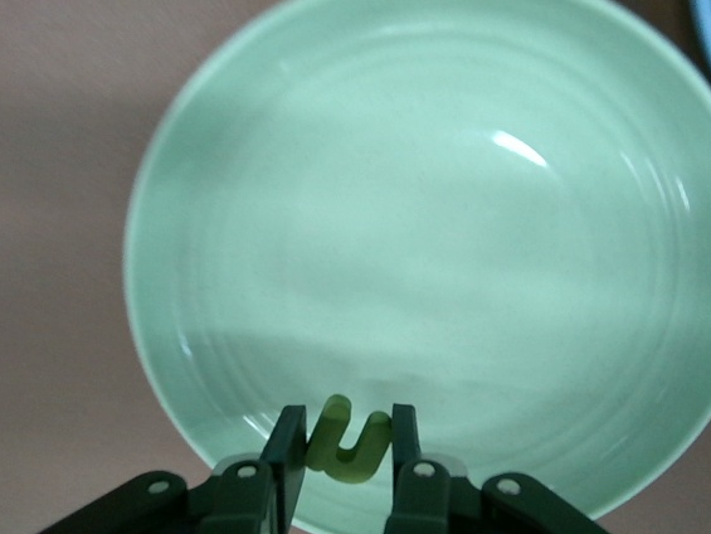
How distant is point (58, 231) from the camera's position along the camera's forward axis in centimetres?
18.7

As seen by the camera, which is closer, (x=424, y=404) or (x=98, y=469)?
(x=424, y=404)

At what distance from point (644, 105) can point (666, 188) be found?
0.095 feet

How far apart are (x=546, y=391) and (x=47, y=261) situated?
0.647 feet

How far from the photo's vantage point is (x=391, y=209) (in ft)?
0.55

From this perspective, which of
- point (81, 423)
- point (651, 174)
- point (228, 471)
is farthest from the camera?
point (81, 423)

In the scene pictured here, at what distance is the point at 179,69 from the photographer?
0.16m

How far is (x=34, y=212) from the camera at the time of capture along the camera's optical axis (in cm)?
18.5

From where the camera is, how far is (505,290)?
6.76 inches

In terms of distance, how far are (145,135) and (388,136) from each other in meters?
0.09

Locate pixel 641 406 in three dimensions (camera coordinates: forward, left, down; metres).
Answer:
(0.170, -0.103, 0.050)

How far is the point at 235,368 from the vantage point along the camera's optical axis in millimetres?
185

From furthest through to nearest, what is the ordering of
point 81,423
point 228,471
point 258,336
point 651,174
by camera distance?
point 81,423 → point 258,336 → point 651,174 → point 228,471

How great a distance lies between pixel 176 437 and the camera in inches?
8.32

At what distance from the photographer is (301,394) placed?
7.52 inches

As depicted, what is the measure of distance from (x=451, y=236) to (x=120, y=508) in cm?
12.1

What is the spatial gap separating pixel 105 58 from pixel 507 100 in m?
0.13

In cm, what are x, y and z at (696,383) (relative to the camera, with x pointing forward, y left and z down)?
(15.7, -11.4, 3.9)

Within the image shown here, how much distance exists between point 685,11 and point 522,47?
53 mm

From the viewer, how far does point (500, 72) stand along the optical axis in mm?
148

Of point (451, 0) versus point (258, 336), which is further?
point (258, 336)

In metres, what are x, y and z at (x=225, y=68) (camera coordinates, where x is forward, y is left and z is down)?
(0.137, 0.036, -0.055)

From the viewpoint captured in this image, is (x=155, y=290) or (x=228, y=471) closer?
(x=228, y=471)
